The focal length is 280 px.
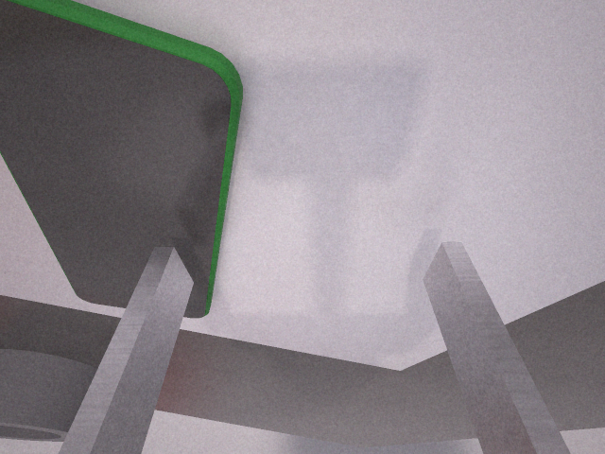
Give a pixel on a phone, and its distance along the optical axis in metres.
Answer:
[117, 143], 0.082 metres

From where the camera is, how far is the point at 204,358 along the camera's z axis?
23.7 cm

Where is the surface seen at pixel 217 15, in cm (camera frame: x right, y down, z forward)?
(-2.0, -5.0, 6.6)

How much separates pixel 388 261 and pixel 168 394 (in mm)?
328

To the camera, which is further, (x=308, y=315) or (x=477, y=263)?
(x=308, y=315)

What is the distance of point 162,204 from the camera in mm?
99

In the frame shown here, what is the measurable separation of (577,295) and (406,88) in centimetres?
16.2

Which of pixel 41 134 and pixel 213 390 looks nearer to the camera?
pixel 41 134

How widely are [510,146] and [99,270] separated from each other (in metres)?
0.171

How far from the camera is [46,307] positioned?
0.176 metres

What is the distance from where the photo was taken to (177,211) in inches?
3.99

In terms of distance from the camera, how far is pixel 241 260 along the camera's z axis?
0.136 metres

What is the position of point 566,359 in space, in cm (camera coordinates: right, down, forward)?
(20.9, 10.5, 22.2)

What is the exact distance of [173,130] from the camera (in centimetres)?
7.9

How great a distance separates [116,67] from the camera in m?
0.067

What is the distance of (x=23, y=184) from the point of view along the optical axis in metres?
0.094

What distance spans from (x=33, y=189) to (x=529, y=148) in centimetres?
16.5

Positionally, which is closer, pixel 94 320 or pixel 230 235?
pixel 230 235
